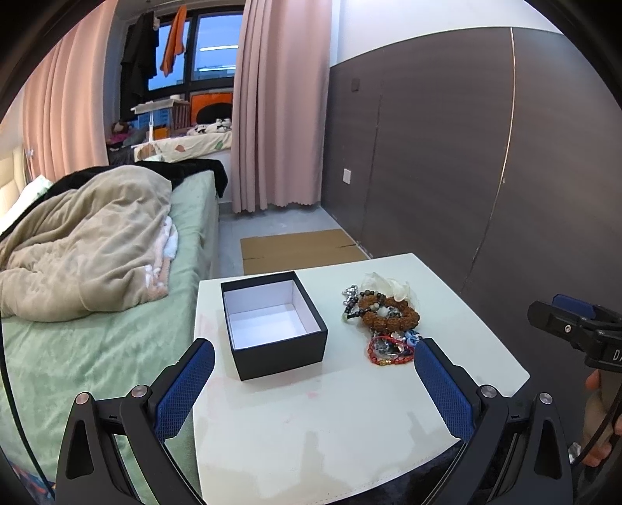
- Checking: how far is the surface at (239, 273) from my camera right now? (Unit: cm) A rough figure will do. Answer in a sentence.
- It's roughly 116 cm from the lens.
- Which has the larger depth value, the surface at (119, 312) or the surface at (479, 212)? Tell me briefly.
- Probably the surface at (479, 212).
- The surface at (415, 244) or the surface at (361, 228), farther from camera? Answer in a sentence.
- The surface at (361, 228) is deeper.
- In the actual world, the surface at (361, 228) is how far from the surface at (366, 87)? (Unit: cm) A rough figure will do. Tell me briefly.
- Around 85 cm.
